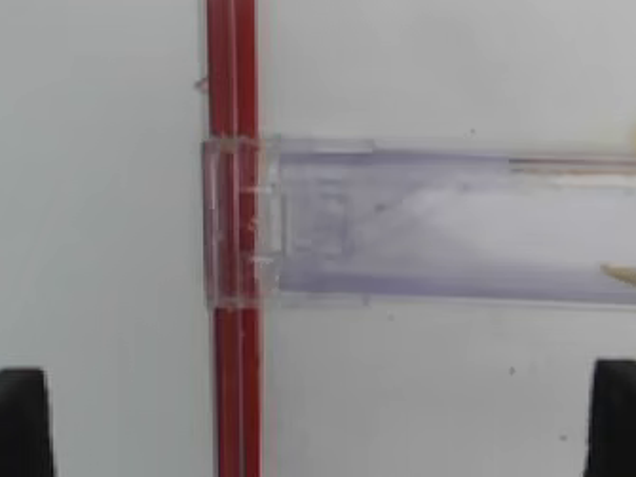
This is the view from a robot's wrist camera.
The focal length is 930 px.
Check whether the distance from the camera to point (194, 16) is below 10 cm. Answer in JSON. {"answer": false}
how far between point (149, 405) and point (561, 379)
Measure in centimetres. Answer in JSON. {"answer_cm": 10.0}
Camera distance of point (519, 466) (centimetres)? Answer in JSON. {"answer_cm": 22.9}
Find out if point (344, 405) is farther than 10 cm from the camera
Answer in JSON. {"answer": true}
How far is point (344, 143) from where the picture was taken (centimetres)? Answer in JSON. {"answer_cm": 20.3}
